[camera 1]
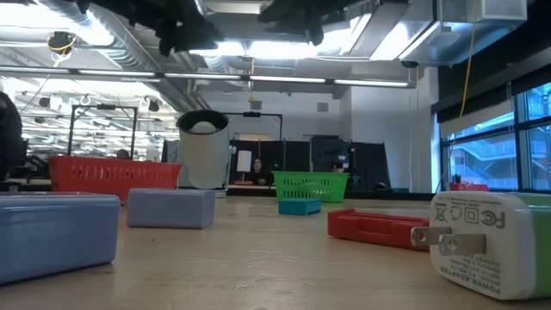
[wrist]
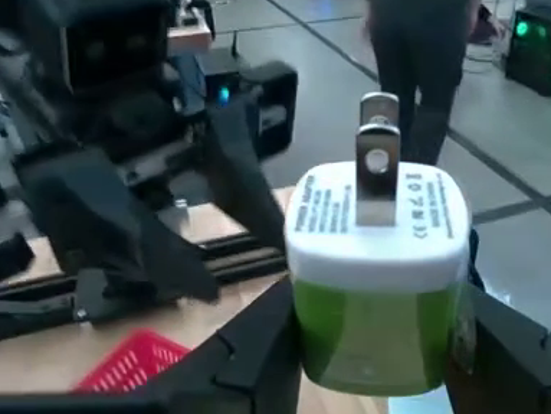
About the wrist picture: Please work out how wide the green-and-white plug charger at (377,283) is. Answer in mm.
The green-and-white plug charger at (377,283) is roughly 28mm across.
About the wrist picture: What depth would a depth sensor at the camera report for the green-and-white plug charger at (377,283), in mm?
The distance from the camera to the green-and-white plug charger at (377,283) is 73mm.
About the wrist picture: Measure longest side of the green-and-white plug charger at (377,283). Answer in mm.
At full length, the green-and-white plug charger at (377,283) measures close to 55mm.
